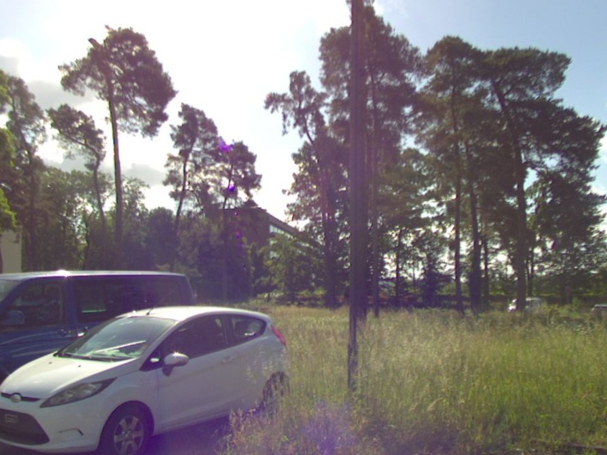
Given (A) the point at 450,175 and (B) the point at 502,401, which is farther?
(A) the point at 450,175

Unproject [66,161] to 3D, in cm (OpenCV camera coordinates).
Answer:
(-2233, -608, 6218)

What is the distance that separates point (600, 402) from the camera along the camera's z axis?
7.95 meters

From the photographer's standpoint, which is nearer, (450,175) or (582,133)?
(582,133)

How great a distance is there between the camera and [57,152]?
6233 cm

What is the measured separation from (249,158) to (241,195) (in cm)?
393

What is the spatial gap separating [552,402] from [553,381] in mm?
229

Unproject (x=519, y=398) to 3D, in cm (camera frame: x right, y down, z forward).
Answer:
(250, 195, 798)

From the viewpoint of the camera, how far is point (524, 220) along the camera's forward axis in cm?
4832

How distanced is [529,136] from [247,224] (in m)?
29.0

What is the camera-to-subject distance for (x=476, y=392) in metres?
7.74

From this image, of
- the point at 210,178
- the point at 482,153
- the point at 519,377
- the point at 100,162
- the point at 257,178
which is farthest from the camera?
the point at 210,178

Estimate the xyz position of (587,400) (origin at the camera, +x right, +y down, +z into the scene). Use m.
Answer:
(3.20, 1.92, 7.84)

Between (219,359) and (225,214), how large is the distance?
194 feet

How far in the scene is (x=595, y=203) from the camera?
152ft

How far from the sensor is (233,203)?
218 ft

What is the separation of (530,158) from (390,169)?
13465 mm

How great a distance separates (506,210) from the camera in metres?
56.2

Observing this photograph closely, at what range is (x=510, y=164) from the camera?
53.2 metres

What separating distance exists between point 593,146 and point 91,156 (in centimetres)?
4006

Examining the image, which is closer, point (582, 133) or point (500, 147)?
point (582, 133)

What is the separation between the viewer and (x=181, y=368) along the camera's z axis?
6.84 meters

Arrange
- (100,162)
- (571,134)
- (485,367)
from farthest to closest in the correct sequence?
(100,162) → (571,134) → (485,367)
